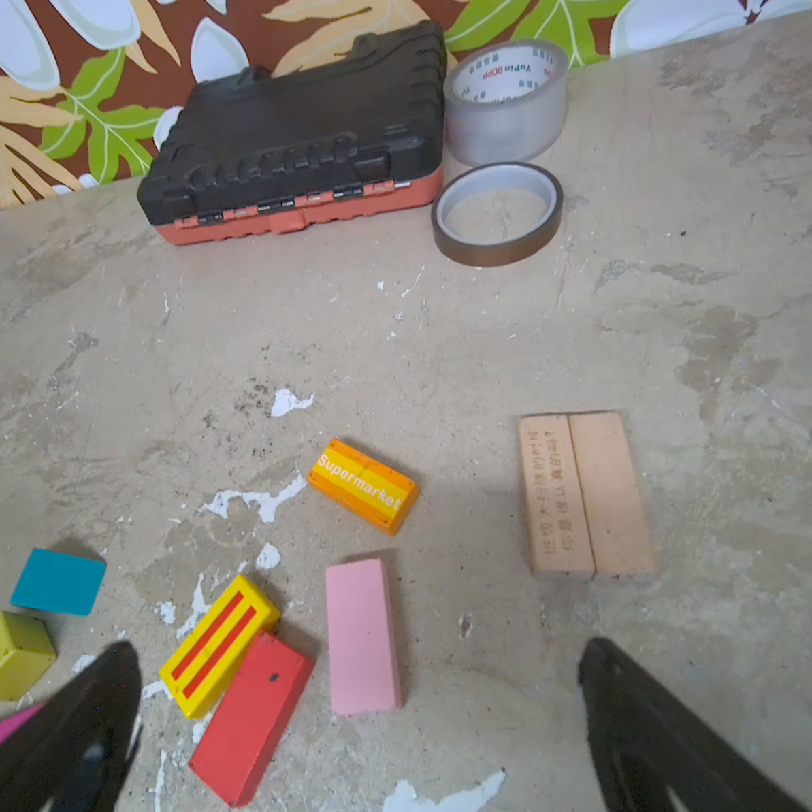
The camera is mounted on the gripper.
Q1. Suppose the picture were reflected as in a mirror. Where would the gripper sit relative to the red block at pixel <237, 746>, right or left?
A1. Left.

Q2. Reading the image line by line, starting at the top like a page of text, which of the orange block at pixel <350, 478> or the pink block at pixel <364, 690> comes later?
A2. The pink block.

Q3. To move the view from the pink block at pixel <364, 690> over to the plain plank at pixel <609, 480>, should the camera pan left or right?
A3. Right.

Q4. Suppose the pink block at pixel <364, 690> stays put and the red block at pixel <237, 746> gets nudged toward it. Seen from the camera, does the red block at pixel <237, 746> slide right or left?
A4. Right.

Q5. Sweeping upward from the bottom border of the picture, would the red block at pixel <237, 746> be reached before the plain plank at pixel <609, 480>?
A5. Yes.

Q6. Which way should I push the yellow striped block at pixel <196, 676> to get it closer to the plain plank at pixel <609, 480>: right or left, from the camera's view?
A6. Right.

